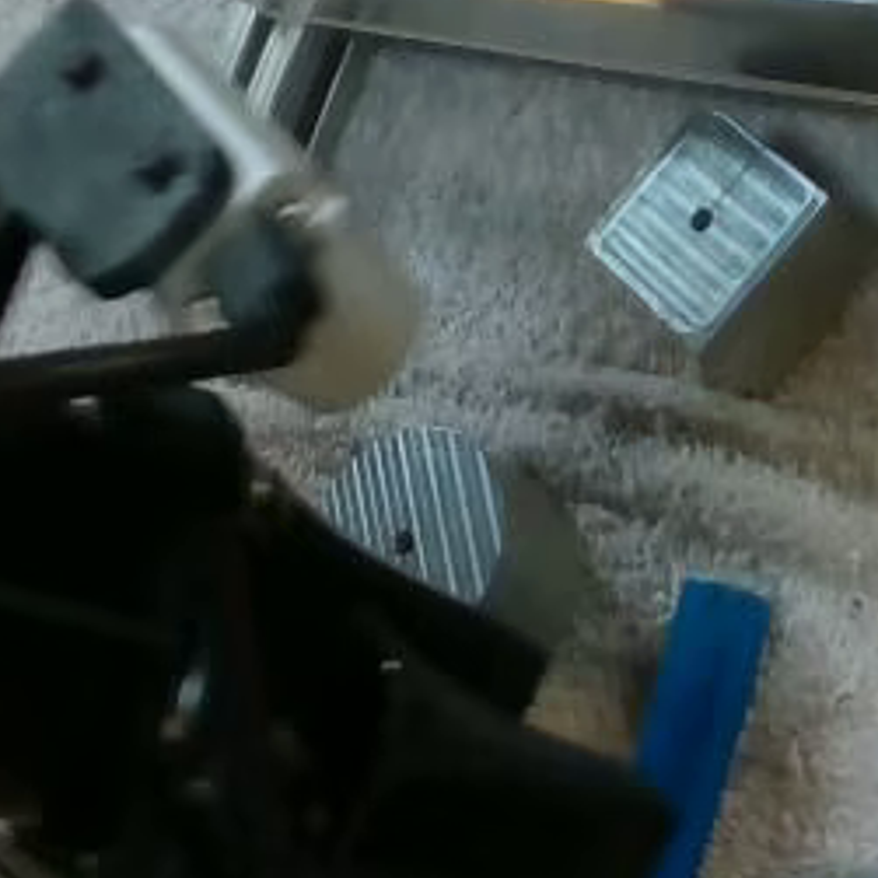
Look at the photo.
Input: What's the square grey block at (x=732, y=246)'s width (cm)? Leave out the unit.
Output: 4.7
